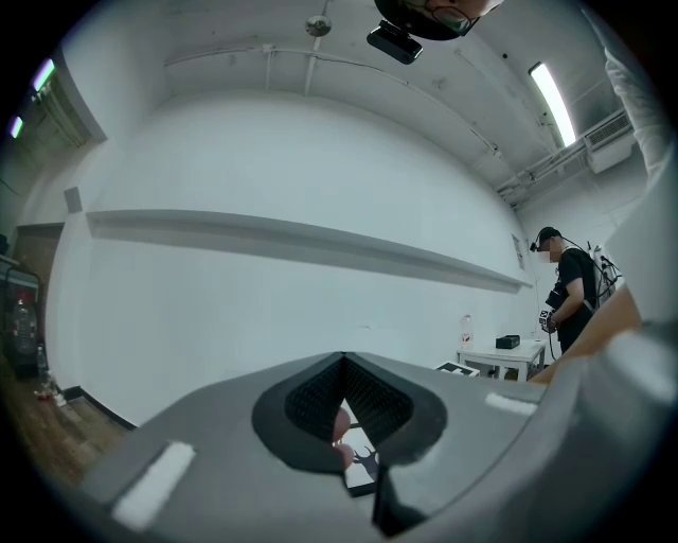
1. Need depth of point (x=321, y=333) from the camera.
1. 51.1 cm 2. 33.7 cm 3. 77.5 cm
3. 77.5 cm
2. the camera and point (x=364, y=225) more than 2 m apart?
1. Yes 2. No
2. No
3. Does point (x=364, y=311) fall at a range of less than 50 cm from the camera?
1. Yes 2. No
2. No
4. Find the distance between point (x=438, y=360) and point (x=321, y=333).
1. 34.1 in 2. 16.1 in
1. 34.1 in
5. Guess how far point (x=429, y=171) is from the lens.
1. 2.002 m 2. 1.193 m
2. 1.193 m
